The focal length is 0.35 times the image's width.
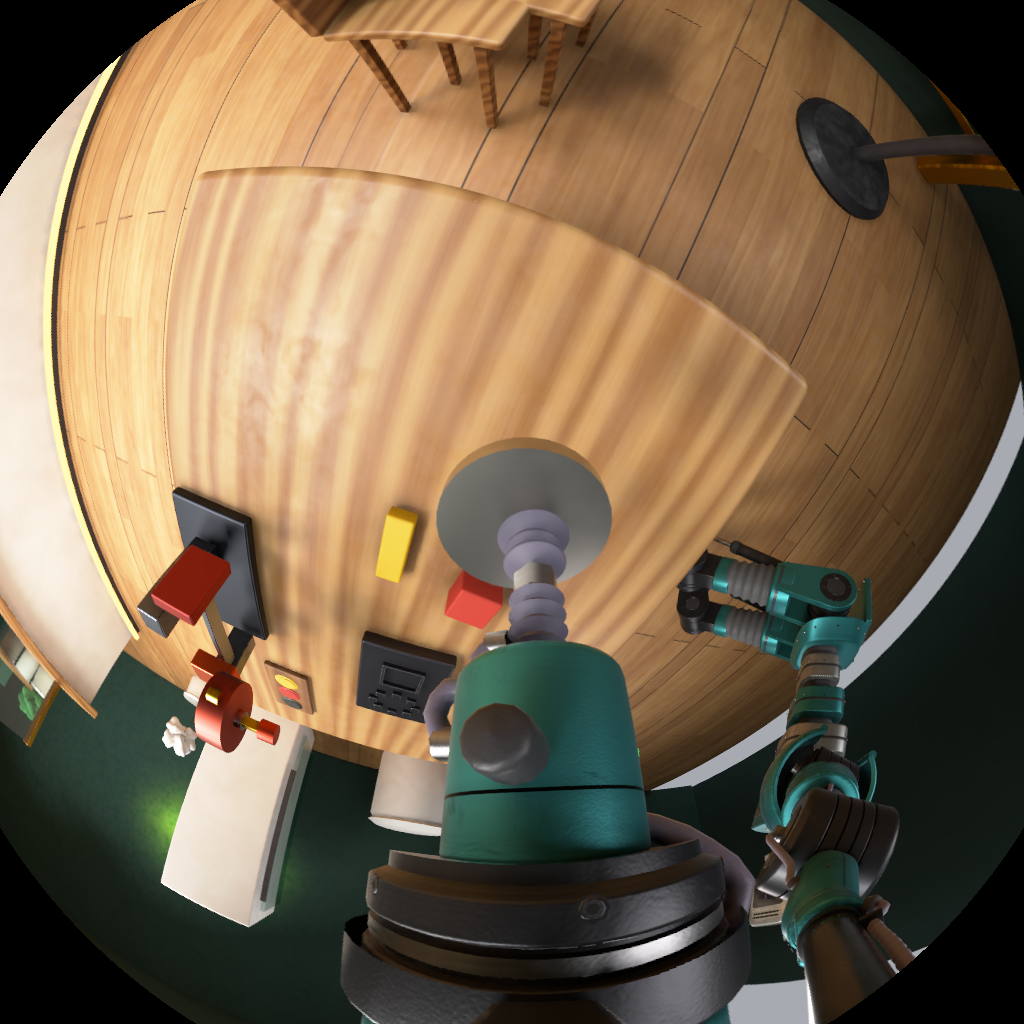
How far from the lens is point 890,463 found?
1.087m

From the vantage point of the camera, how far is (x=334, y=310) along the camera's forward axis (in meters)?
0.252

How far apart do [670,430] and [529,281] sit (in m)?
0.184

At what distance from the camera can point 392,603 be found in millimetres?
440

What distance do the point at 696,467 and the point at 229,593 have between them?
642 millimetres

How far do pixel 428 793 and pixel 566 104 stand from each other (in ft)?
12.515

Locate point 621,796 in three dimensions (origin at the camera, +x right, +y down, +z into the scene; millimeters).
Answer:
(18, 47, 45)

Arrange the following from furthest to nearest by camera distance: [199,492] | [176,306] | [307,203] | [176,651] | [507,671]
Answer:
[176,651]
[199,492]
[176,306]
[307,203]
[507,671]

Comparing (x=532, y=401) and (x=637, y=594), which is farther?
(x=637, y=594)

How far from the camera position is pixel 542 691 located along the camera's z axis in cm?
5.9

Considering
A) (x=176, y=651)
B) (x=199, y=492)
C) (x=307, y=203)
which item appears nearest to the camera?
(x=307, y=203)

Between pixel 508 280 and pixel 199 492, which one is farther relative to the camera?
pixel 199 492

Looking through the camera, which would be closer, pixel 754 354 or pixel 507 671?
pixel 507 671

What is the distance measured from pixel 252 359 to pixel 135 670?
5088mm

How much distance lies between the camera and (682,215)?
702 millimetres

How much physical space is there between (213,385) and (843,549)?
2.403 metres

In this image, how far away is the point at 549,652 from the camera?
0.066 m

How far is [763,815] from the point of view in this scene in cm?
30.3

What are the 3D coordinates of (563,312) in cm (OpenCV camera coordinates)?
(4.1, -16.0, 26.0)

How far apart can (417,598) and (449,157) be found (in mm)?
1078

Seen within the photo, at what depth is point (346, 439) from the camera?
318 millimetres

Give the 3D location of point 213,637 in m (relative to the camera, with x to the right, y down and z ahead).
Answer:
(-0.395, 0.166, 0.345)

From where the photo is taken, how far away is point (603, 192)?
2.255 ft
